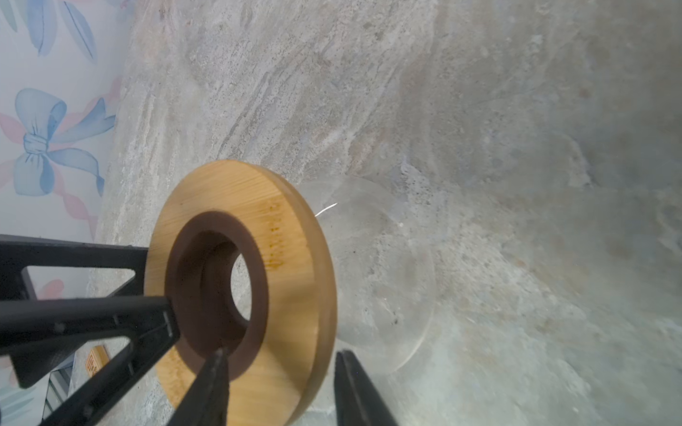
Question: Determine whether the surface at (205, 115) is positioned at a distance of less than 20 inches from the camera. Write 1 for yes and 0 for no.
Answer: 1

Question: Tell me how far into the scene the surface at (267, 64) sits, measured from the camera. [inches] Number only.
Answer: 10.9

Question: Depth-wise, which is further back, the surface at (342, 15) or the surface at (474, 358)?
Answer: surface at (342, 15)

Question: Range to the surface at (487, 407) (inches)? Number only.
Answer: 7.6

Question: How far is the surface at (283, 6) from me, looking through this camera (inches)? Number only.
Answer: 10.6

